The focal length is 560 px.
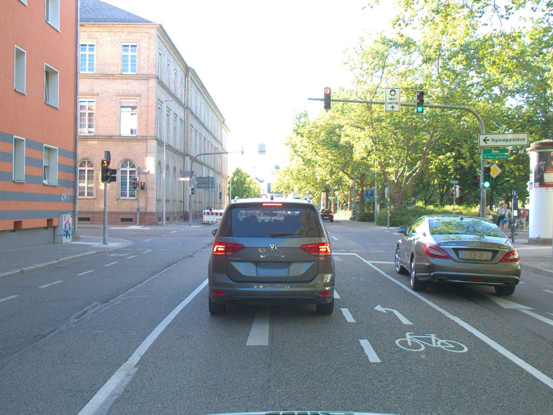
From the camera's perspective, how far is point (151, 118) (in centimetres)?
3970

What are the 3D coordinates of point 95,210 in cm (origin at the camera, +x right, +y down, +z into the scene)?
(-1289, 17, 3979)

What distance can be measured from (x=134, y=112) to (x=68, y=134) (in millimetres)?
18537

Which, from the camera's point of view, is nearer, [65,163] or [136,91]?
[65,163]

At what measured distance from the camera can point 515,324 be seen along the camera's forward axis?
299 inches

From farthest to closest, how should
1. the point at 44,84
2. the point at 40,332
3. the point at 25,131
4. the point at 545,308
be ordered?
the point at 44,84
the point at 25,131
the point at 545,308
the point at 40,332

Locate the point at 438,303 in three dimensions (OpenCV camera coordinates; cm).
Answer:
(264, 148, 909)

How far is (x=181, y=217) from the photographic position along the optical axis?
50989 mm

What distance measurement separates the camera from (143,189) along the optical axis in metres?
39.5

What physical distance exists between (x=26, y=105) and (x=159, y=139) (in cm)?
2235

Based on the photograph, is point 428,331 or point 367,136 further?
point 367,136

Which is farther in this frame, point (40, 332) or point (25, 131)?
point (25, 131)

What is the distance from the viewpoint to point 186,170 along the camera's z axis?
171 feet

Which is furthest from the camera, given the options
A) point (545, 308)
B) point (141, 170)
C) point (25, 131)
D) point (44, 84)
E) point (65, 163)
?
point (141, 170)

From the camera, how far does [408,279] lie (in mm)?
11964

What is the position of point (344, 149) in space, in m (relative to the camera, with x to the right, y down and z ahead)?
(7.34, -5.95, 60.45)

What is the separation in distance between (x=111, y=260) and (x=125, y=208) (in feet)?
80.9

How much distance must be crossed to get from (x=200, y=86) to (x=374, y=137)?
2099 centimetres

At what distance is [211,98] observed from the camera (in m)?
65.6

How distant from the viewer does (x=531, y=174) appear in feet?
78.5

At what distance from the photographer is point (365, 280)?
38.6 ft

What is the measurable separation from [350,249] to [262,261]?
1305 centimetres

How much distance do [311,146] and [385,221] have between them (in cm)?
2053
